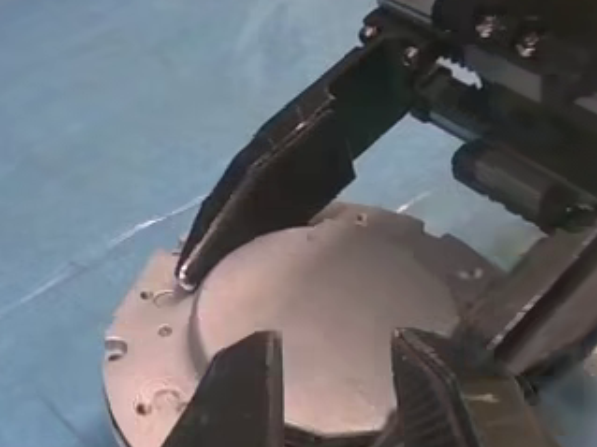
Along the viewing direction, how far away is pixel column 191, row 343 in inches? ~5.9 inches
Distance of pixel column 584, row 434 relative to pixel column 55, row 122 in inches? ~9.4 inches
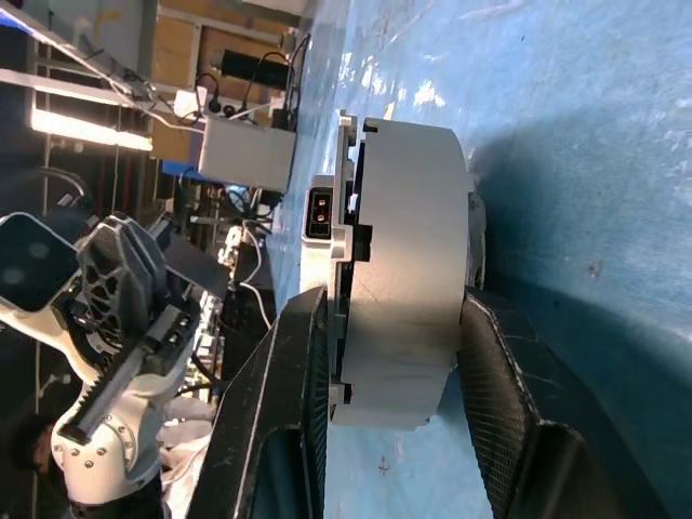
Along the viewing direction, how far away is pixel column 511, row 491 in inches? ~2.6 inches
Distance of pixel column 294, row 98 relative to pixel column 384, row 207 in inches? ~34.4 inches
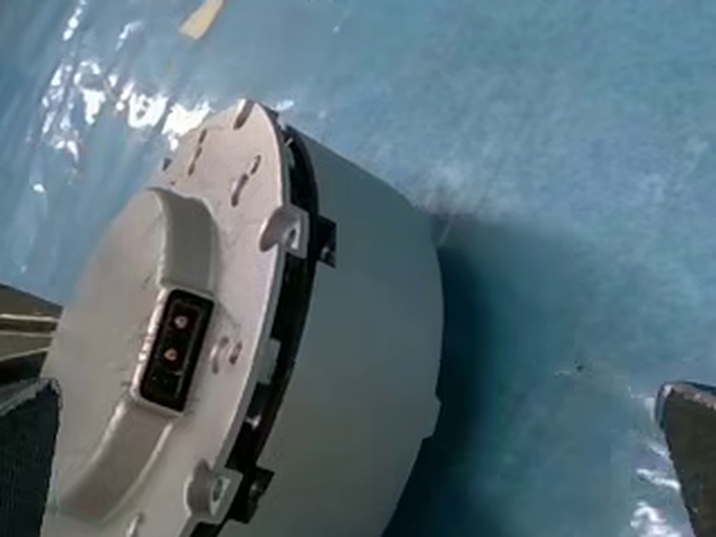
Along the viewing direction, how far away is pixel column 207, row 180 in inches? ~5.4 inches
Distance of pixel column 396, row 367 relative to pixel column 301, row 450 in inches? ~0.6 inches
